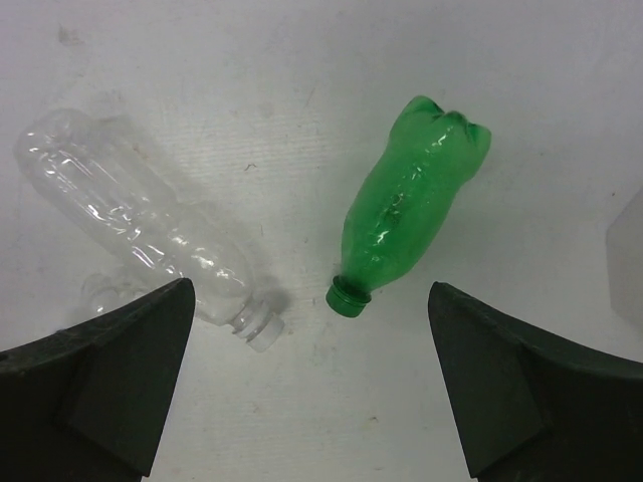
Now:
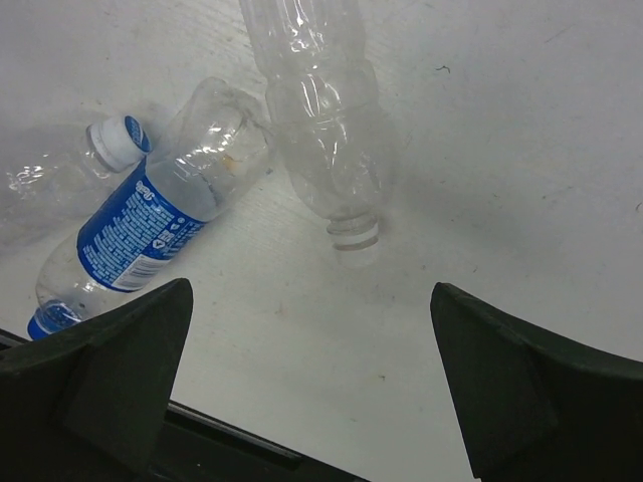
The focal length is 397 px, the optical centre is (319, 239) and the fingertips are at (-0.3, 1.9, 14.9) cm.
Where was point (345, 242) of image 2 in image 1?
[247, 333]
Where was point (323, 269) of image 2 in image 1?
[265, 357]
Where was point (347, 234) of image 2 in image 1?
[244, 327]
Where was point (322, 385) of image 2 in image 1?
[330, 452]
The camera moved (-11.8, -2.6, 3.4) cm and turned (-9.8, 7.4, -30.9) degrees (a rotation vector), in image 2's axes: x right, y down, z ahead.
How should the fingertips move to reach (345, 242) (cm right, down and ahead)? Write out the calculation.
In image 1: (247, 333)
Lens distortion: small
Corrected for the turn = (247, 333) rotated by (9.8, -7.4, 30.9) degrees = (175, 204)
Disparity in x = 175 - 345 = -170 px
Pixels from centre = 175 - 319 = -144 px
Depth = (focal length * move right - pixels from centre * move ahead) / disparity = (397 * (-11.8) - (-144) * 3.4) / (-170) = (-4684.6 - (-489.6)) / (-170) = -4195 / (-170) = 24.7 cm
Right of the camera = (x - centre x) * depth / focal length = (345 - 319) * 24.7 / 397 = 1.6 cm
Down from the camera = (y - centre y) * depth / focal length = (242 - 239) * 24.7 / 397 = 0.2 cm
From the fingertips = (right, down, depth) - fingertips = (1.6, 0.2, 24.7) - (-0.3, 1.9, 14.9) = (1.9, -1.7, 9.8) cm
Between the fingers? no
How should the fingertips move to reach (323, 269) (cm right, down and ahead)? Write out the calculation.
In image 1: (265, 357)
Lens distortion: small
Corrected for the turn = (265, 357) rotated by (9.8, -7.4, 30.9) degrees = (180, 234)
Disparity in x = 180 - 323 = -143 px
Pixels from centre = 180 - 319 = -139 px
Depth = (focal length * move right - pixels from centre * move ahead) / disparity = (397 * (-11.8) - (-139) * 3.4) / (-143) = (-4684.6 - (-472.6)) / (-143) = -4212 / (-143) = 29.5 cm
Right of the camera = (x - centre x) * depth / focal length = (323 - 319) * 29.5 / 397 = 0.3 cm
Down from the camera = (y - centre y) * depth / focal length = (269 - 239) * 29.5 / 397 = 2.2 cm
From the fingertips = (right, down, depth) - fingertips = (0.3, 2.2, 29.5) - (-0.3, 1.9, 14.9) = (0.6, 0.3, 14.6) cm
Between the fingers? no
